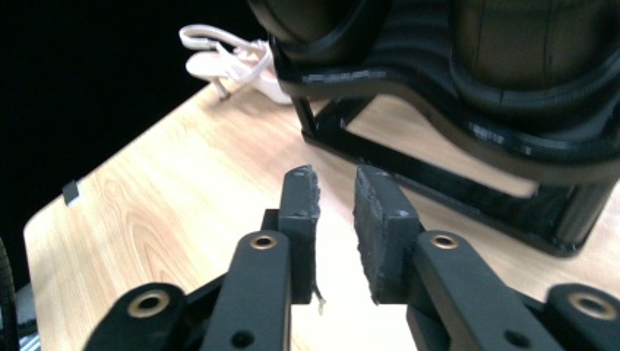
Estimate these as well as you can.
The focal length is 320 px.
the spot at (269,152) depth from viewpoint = 14.9 in.
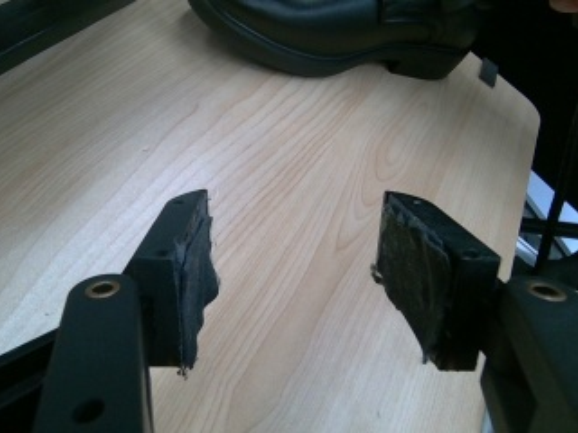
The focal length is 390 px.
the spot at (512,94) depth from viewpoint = 18.3 in.
